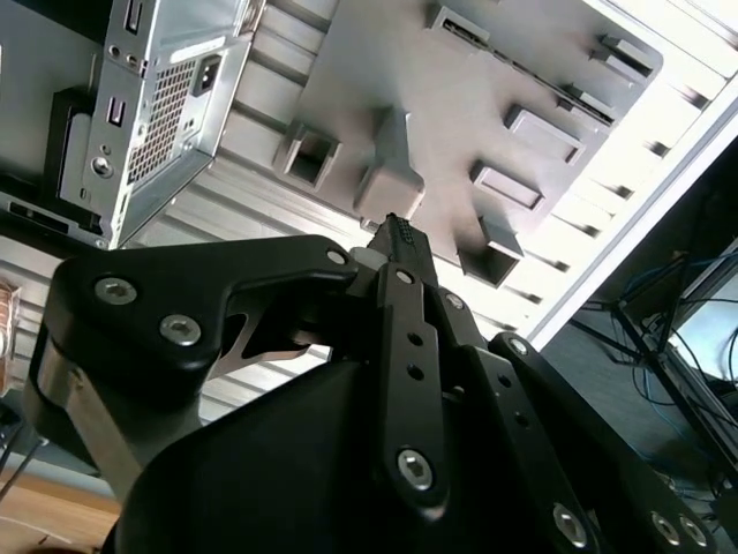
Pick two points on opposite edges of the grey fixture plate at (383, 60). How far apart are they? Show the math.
Actual span: about 21.7 cm
Opposite edges: (323, 43), (587, 163)
Span in the image = sqrt((587 - 323)^2 + (163 - 43)^2) = 290 px
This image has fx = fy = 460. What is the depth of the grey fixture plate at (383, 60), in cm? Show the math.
Distance from the camera = focal length * actual span / span in the image = 460 * 21.7 / 290 = 34.4 cm
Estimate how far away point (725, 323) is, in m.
1.272
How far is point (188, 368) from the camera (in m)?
0.071
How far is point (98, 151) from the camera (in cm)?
19.2
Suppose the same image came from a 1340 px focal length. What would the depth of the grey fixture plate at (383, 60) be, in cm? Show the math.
Distance from the camera = focal length * actual span / span in the image = 1340 * 21.7 / 290 = 100.3 cm
